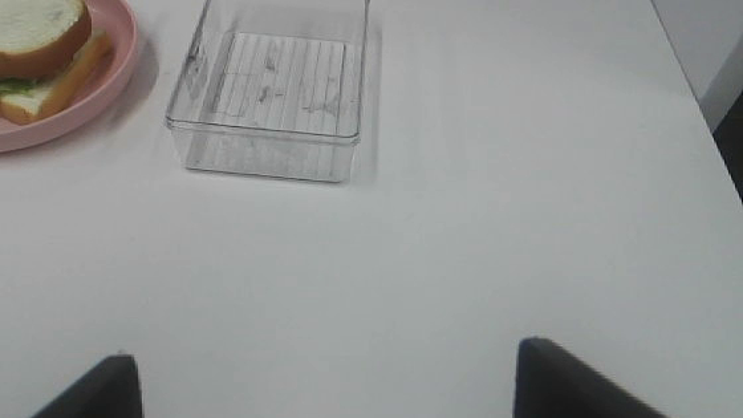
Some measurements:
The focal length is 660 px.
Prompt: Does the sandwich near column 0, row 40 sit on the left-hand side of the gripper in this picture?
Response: yes

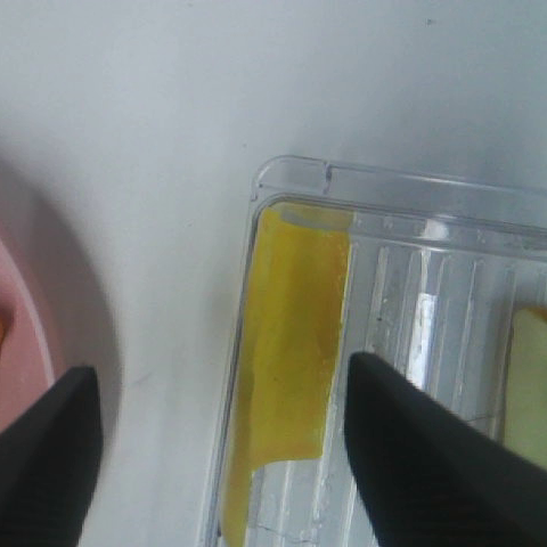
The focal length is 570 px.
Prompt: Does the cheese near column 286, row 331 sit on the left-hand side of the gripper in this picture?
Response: no

